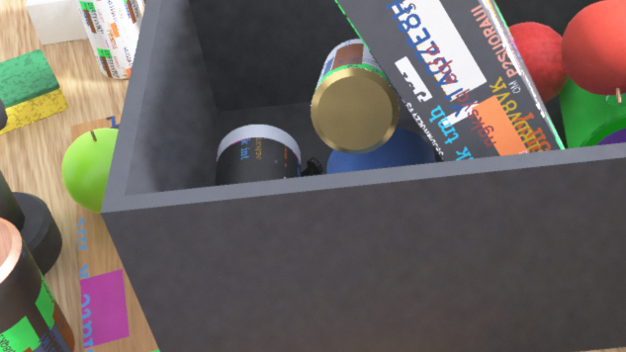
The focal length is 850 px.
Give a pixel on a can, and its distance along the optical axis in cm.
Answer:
(354, 101), 50.3 cm

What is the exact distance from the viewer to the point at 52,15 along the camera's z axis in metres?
0.864

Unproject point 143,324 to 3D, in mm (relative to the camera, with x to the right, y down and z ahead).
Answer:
(-119, 105, 602)

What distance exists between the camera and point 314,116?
50.9 centimetres

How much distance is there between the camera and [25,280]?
525 millimetres

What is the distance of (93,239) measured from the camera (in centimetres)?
67.1

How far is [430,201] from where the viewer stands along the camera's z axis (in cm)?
44.2

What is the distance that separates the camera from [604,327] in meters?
0.523

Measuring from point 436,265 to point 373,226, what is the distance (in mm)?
50

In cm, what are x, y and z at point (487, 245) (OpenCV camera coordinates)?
(9.7, 3.9, 46.7)

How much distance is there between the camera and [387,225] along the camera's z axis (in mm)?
454

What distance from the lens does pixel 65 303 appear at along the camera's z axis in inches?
24.72

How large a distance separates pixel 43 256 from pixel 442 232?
32.7 cm
